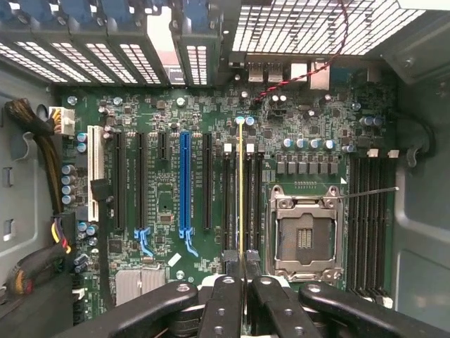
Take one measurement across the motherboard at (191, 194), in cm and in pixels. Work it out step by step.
Physical size ≈ 31.8 cm
Opposite edges: (65, 204), (392, 180)
Size in the image = √((392 − 65)² + (204 − 180)²) = 328 px
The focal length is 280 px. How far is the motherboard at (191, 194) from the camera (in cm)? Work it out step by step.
Depth = focal length × physical size / size in the image = 280 × 31.8 / 328 = 27.1 cm
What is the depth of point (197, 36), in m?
0.154
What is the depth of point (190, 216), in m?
0.262
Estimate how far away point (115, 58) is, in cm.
18.7
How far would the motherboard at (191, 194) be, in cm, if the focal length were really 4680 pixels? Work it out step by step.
Depth = focal length × physical size / size in the image = 4680 × 31.8 / 328 = 453.7 cm
